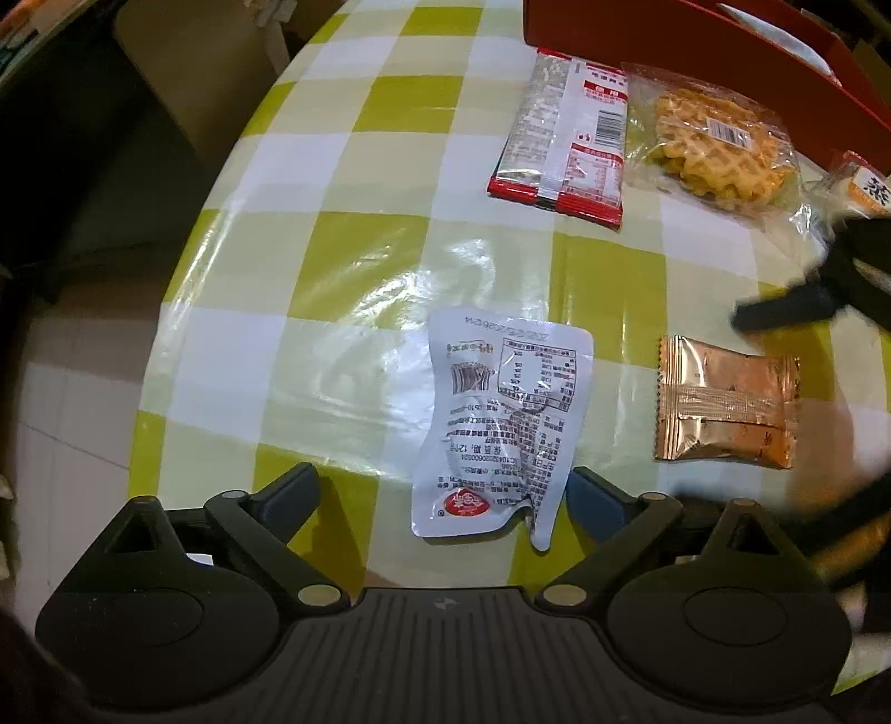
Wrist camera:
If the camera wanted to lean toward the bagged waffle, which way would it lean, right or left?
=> right
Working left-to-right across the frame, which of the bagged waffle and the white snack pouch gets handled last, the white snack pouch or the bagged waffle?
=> the bagged waffle
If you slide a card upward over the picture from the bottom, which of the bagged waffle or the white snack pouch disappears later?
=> the bagged waffle
